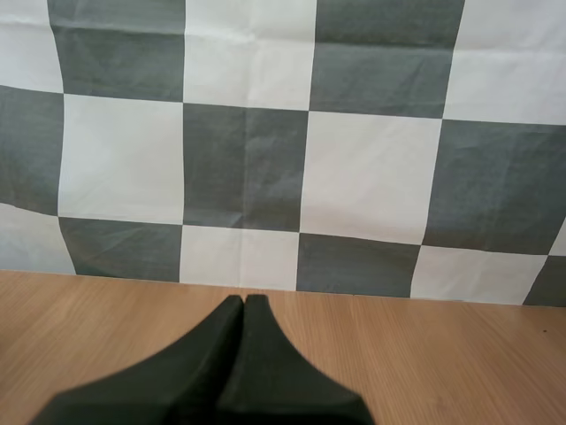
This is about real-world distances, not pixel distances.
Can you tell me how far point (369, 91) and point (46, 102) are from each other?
0.403 meters

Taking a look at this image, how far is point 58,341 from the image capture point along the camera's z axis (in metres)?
0.348

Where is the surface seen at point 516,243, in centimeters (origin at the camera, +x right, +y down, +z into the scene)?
(29.5, 3.6, 43.3)

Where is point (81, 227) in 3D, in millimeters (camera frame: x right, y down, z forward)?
(-273, 16, 456)

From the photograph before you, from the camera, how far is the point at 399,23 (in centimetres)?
38.2

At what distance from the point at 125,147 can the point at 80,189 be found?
8.4 cm

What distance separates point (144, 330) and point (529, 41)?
1.730 ft

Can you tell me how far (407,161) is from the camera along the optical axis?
41.9 cm

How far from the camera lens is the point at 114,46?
0.412 meters

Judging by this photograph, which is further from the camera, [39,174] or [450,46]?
[39,174]

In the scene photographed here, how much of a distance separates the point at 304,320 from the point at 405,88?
300 millimetres

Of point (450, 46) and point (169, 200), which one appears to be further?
point (169, 200)

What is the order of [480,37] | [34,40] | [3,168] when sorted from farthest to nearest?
[3,168] > [34,40] > [480,37]

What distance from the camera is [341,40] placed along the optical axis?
1.294 feet

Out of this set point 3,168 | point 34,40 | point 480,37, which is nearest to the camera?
point 480,37

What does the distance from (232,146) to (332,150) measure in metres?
0.126

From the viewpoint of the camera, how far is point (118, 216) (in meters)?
0.455

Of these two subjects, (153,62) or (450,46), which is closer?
(450,46)

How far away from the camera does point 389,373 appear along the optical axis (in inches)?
13.56

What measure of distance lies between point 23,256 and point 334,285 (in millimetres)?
445

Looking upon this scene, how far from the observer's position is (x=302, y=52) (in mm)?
403

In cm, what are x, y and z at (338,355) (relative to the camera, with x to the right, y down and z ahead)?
(5.6, 14.8, 36.2)

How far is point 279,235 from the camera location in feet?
1.509
